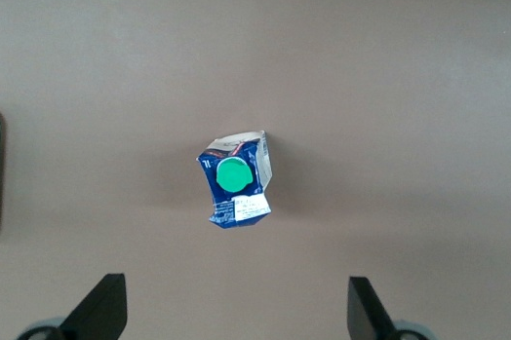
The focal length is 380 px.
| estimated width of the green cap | 0.034 m |
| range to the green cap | 0.369 m |
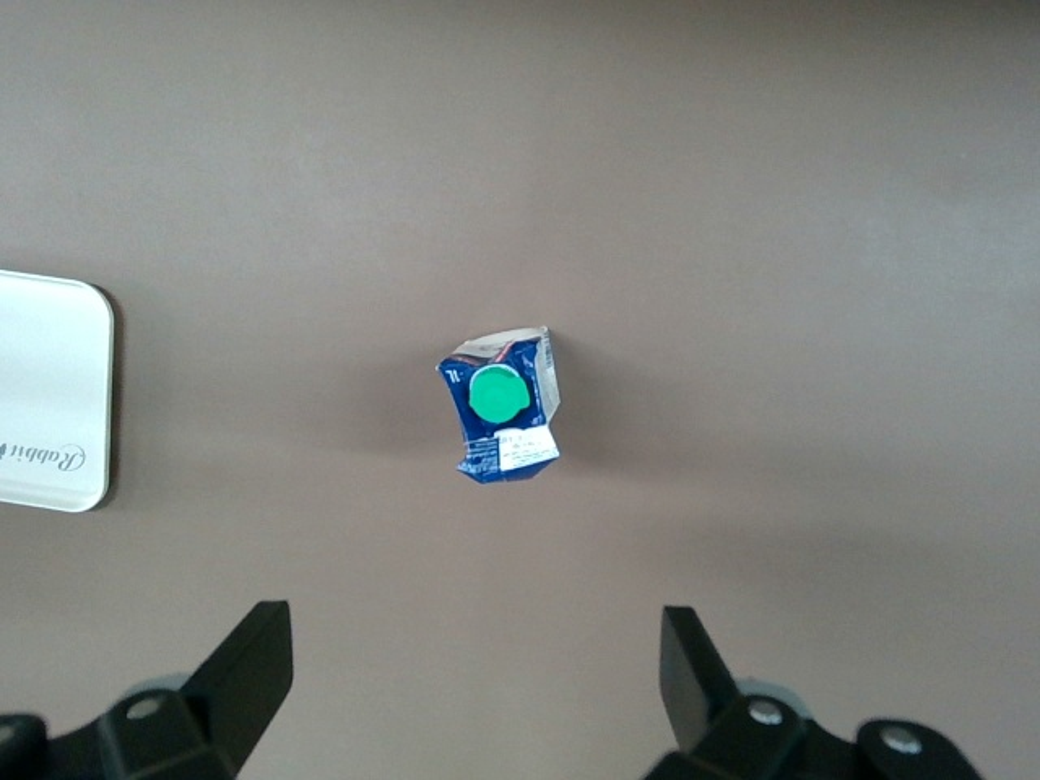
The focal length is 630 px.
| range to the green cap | 0.368 m |
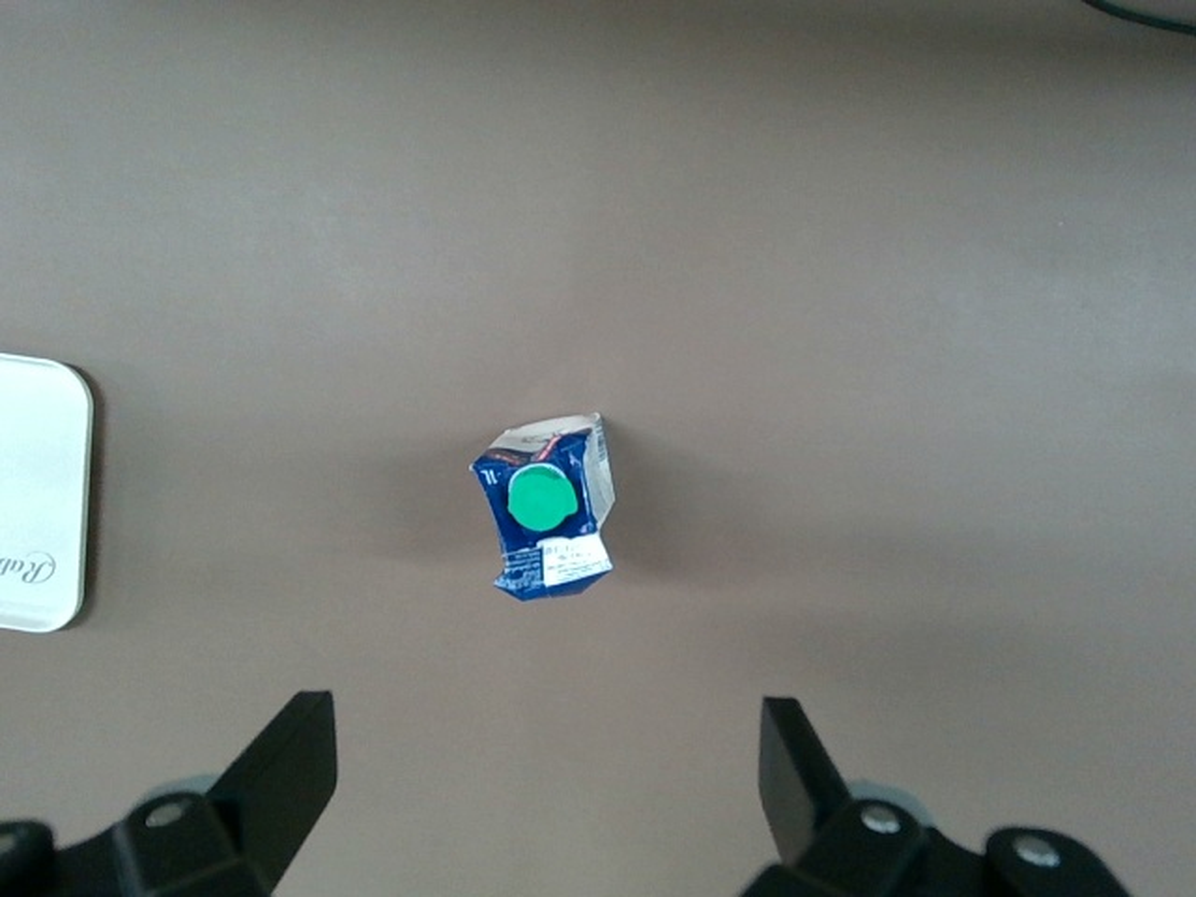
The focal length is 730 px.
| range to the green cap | 0.368 m |
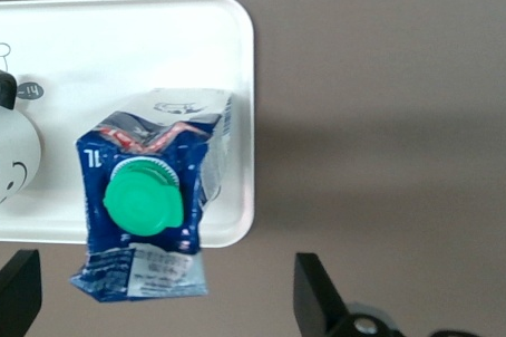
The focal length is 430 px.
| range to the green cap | 0.177 m |
